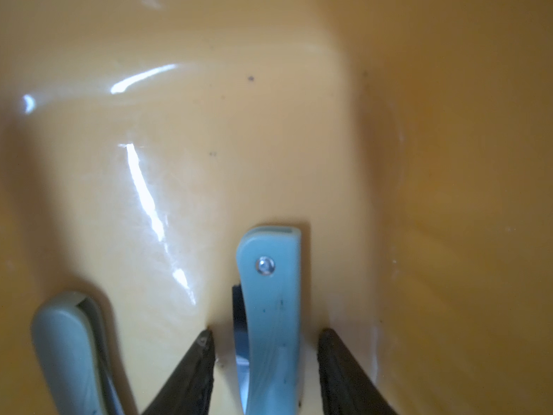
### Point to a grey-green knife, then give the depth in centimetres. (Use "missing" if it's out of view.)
(x=64, y=358), 8.8 cm

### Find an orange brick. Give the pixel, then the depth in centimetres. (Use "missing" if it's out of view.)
missing

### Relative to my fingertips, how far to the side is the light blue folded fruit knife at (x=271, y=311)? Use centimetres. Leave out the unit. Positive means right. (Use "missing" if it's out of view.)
0.3

